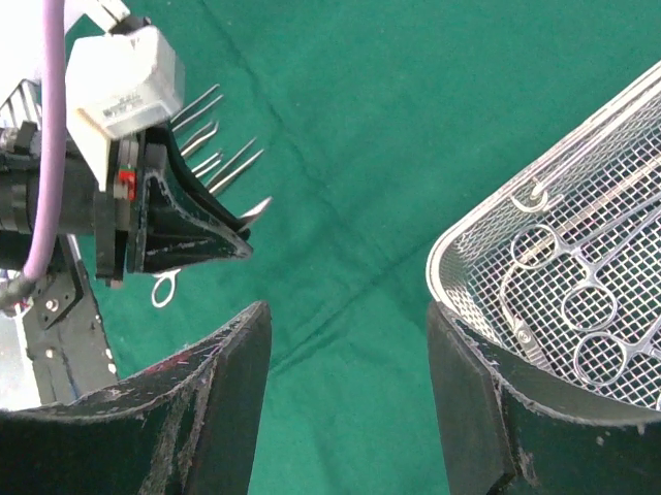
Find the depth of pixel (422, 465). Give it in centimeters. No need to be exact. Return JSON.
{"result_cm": 29}
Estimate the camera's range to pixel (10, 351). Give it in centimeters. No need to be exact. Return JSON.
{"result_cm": 56}
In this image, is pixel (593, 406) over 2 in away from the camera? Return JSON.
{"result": true}
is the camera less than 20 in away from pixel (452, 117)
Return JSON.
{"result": true}
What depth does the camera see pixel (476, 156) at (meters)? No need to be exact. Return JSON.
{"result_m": 0.32}
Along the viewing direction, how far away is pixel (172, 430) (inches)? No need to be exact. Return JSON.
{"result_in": 3}
